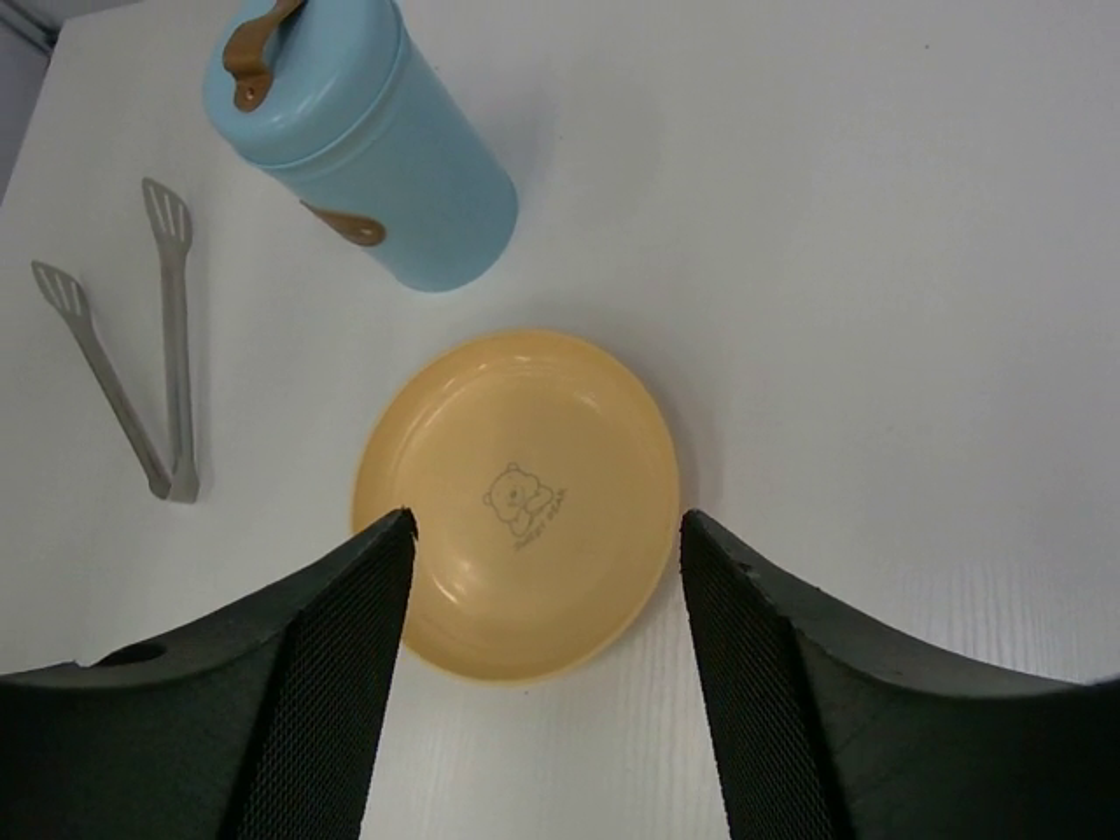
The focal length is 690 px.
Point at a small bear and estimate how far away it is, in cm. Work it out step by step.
Location: (518, 497)
Edges: (494, 481), (536, 515)
Span in pixels = √((536 - 494)² + (515 - 481)²) = 54 px
True span ≈ 3.3 cm
Distance = focal length × true span / span in pixels = 690 × 3.3 / 54 = 42.2 cm
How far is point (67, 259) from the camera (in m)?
0.618
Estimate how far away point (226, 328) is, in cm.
52.6
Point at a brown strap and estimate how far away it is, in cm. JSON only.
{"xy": [242, 56], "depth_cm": 30.8}
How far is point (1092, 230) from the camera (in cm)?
33.8
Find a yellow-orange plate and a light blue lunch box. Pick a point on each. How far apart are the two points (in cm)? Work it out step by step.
Yellow-orange plate: at (527, 447), depth ≈ 40.6 cm
Light blue lunch box: at (321, 91), depth ≈ 30.7 cm
Gap across the image ≈ 18.6 cm
Depth gap = 40.6 - 30.7 = 9.9 cm
Distance = √(gap across the image² + depth gap²) = √(18.6² + 9.9²) = 21.1 cm
